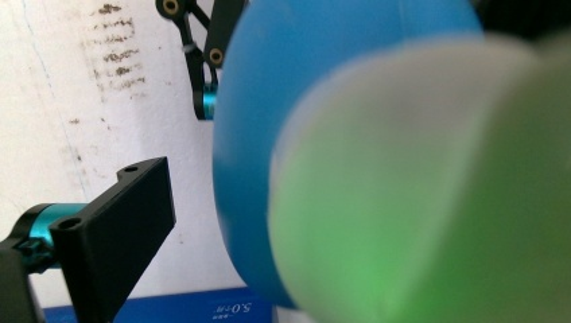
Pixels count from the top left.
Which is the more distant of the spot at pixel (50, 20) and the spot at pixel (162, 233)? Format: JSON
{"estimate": "spot at pixel (50, 20)"}

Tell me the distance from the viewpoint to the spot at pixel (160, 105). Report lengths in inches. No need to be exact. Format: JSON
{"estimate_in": 10}

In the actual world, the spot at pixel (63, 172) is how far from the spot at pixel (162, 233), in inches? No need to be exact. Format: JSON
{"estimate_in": 9}

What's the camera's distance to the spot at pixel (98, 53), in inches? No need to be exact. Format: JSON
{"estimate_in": 9}

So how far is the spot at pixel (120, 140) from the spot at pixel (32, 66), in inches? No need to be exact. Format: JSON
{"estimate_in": 3}

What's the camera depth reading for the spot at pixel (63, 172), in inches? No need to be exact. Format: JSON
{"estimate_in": 10}

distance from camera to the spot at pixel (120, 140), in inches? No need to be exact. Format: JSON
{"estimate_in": 10}

